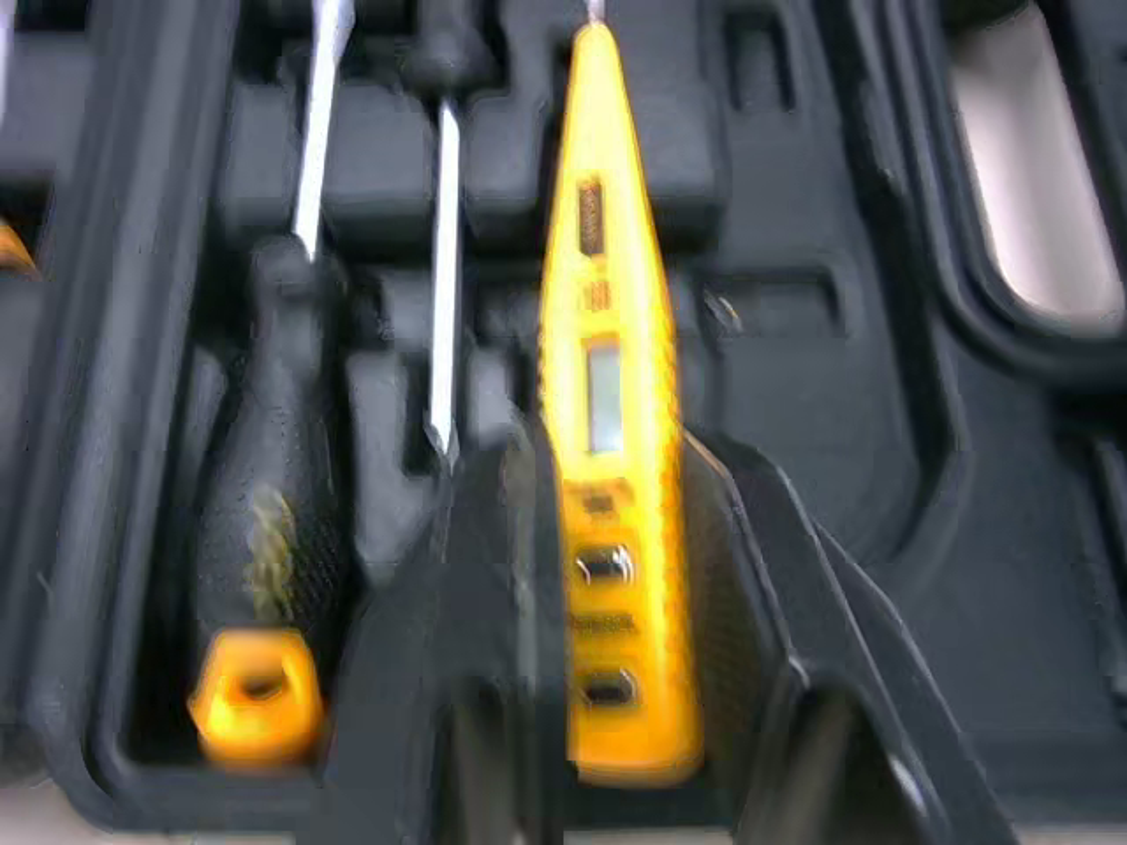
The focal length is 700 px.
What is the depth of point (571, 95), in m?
0.110
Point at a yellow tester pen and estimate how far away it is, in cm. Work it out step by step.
Location: (606, 407)
Opposite edges: (542, 404), (677, 395)
Apparent size = √((677 − 542)² + (404 − 395)²) = 135 px
Actual size ≈ 1.8 cm
Depth = focal length × actual size / apparent size = 700 × 1.8 / 135 = 9.3 cm
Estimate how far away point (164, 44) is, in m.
0.121
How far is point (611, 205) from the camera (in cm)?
10.0
